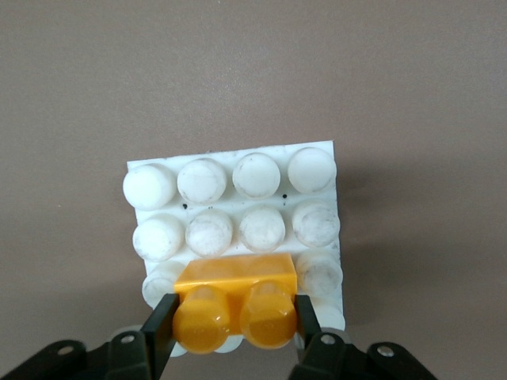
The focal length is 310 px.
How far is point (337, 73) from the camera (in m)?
0.184
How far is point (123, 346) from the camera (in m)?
0.109
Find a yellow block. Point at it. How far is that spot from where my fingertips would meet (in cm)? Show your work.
Where the fingertips would meet: at (236, 309), depth ≈ 16.4 cm
Yellow block: at (231, 294), depth ≈ 15.7 cm
Ahead = object depth - fingertip depth = 15.7 - 16.4 = -0.7 cm
Right of the fingertips ≈ -0.2 cm
Down from the fingertips ≈ -1.0 cm
Distance = sqrt(ahead^2 + right^2 + down^2) = sqrt((-0.7)^2 + (-0.2)^2 + (-1.0)^2) = 1.2 cm
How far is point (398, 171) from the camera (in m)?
0.194
